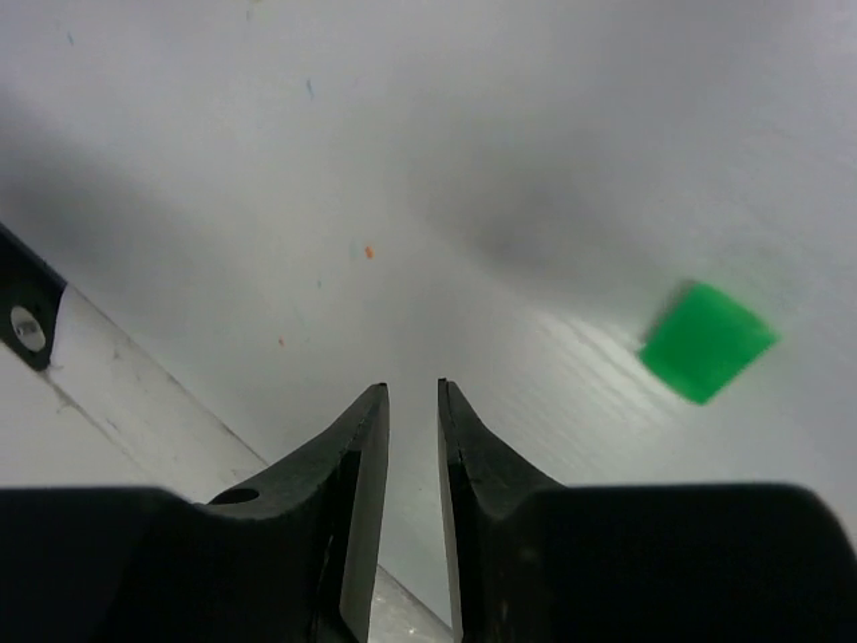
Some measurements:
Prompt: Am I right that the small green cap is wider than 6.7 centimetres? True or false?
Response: false

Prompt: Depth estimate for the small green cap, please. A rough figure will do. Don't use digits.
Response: seventeen centimetres

